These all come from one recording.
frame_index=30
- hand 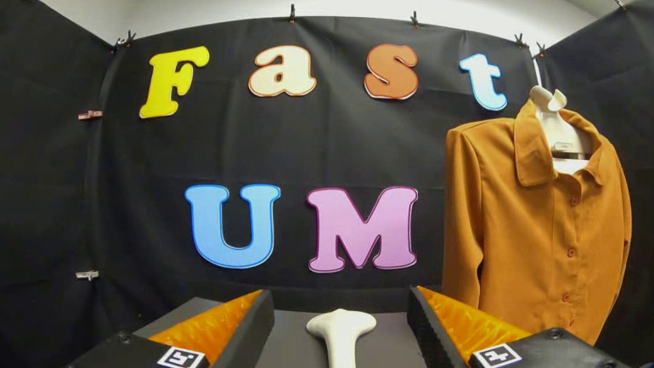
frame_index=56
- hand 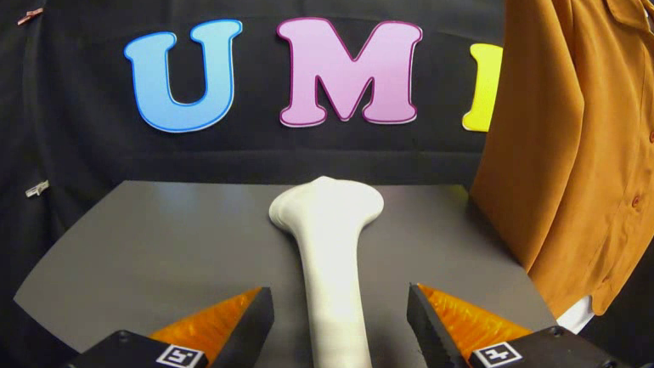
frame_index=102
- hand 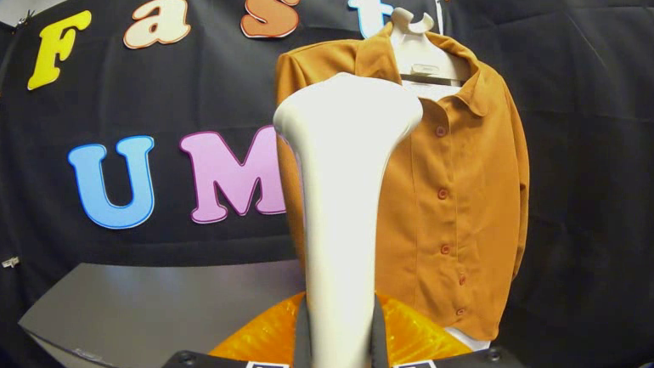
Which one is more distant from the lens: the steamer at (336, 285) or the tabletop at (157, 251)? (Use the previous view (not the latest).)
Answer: the tabletop
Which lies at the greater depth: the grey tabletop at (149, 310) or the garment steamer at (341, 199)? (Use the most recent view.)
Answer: the grey tabletop
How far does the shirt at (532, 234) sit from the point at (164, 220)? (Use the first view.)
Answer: 99.1 centimetres
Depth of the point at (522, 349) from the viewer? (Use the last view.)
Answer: 66.8 centimetres
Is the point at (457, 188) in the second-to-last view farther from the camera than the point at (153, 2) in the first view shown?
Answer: no
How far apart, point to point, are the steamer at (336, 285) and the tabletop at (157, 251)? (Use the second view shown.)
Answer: 18.7 centimetres
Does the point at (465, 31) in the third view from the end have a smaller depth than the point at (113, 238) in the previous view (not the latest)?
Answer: no
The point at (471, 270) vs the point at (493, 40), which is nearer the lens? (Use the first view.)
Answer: the point at (471, 270)
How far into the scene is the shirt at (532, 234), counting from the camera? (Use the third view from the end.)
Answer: 32.2 centimetres
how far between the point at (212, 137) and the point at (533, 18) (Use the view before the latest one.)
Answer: 68.1 centimetres
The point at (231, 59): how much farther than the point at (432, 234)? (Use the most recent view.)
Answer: 39.0 centimetres
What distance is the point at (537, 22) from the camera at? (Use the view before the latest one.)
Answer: 13.5 centimetres
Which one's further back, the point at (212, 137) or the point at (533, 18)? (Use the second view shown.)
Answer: the point at (212, 137)
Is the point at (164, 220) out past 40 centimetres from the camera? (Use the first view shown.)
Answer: yes
